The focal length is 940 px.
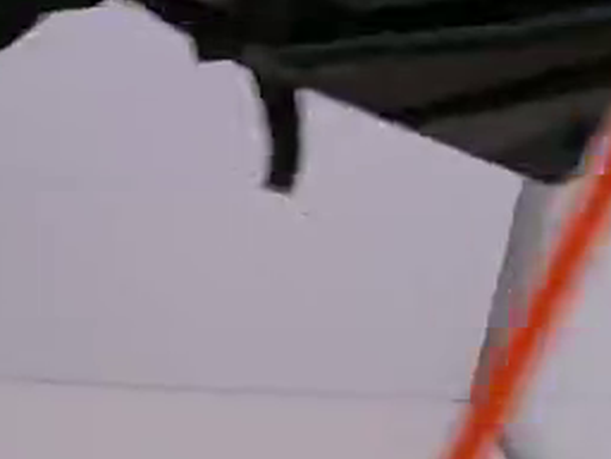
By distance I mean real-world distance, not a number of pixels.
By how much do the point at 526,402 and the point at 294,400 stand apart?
8.55 inches

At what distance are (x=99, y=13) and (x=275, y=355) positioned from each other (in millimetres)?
362

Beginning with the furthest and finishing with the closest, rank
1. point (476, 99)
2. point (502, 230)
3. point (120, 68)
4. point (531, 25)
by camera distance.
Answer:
1. point (502, 230)
2. point (120, 68)
3. point (476, 99)
4. point (531, 25)

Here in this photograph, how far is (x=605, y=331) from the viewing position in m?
0.807

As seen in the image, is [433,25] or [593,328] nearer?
[433,25]

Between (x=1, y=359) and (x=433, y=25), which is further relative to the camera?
(x=1, y=359)

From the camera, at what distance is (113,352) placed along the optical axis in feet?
2.879

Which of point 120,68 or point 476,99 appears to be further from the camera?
point 120,68

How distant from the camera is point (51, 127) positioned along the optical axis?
0.790 metres

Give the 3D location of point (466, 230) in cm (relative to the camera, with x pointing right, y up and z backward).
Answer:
(14.7, -0.2, -90.3)

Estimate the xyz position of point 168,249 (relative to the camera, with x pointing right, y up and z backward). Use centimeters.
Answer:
(-12.6, -1.9, -85.1)

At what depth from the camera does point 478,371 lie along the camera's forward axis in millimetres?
961

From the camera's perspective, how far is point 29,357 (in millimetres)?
864

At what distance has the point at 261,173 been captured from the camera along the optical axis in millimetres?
843

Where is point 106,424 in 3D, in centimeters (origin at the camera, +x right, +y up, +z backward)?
(-18.0, -17.6, -82.9)

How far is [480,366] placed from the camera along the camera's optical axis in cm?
95.9

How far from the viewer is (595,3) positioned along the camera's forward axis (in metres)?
0.118

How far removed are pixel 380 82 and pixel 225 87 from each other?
2.211 feet

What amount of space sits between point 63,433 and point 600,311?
0.468m

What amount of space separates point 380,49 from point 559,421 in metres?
0.769

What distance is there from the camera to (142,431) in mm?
827

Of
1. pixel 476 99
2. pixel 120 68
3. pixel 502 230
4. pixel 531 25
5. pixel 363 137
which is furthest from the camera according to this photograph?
pixel 502 230

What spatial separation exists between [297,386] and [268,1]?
31.15 inches
